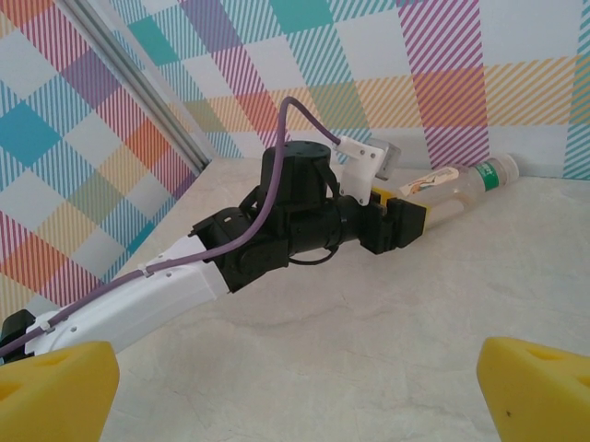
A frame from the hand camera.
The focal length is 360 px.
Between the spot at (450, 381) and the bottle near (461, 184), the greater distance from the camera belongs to the bottle near (461, 184).
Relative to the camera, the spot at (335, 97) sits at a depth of fifty-seven centimetres.
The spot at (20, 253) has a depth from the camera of sixty-eight centimetres.
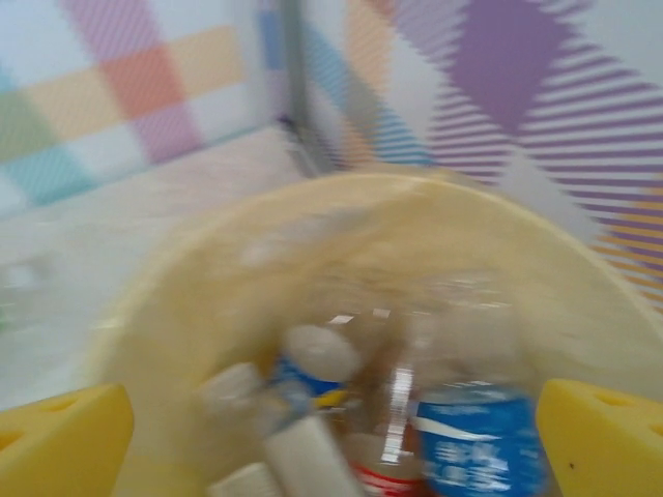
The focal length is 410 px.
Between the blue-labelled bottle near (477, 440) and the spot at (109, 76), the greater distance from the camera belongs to the spot at (109, 76).
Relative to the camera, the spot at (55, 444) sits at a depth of seven centimetres.
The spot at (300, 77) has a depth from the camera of sixty-one centimetres.
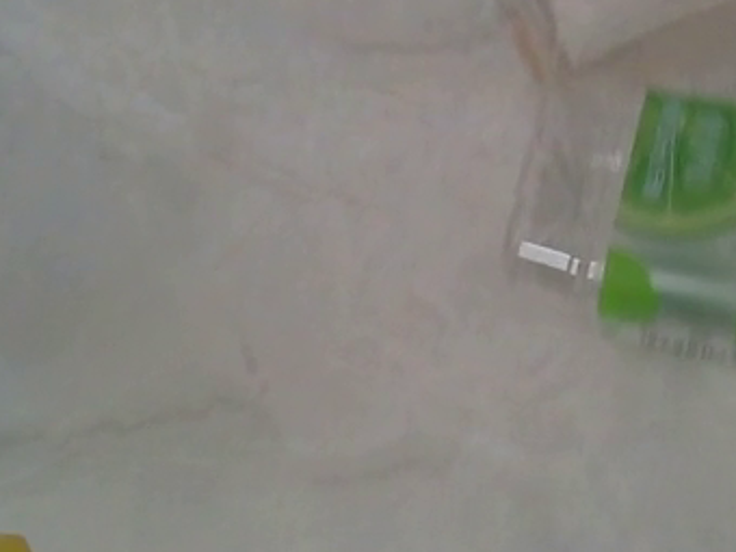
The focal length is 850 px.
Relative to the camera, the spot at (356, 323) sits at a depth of twenty-six centimetres.
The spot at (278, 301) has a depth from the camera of twenty-seven centimetres.
